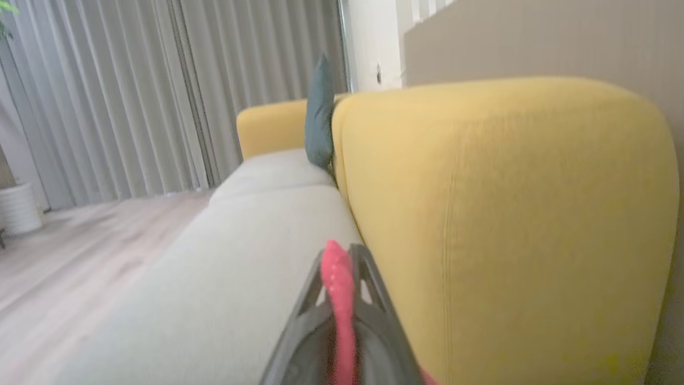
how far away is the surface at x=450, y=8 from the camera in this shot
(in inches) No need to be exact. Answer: approx. 44 in
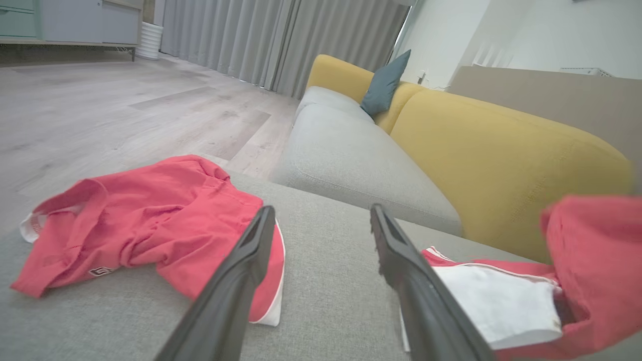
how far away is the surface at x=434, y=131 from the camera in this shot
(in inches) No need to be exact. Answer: approx. 44 in
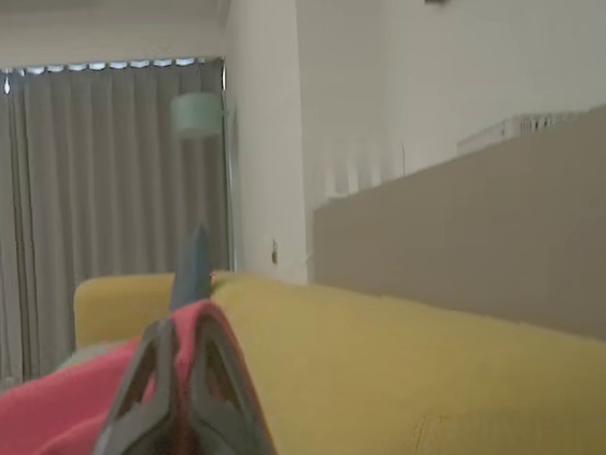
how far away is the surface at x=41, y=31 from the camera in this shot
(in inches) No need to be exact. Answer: approx. 134 in
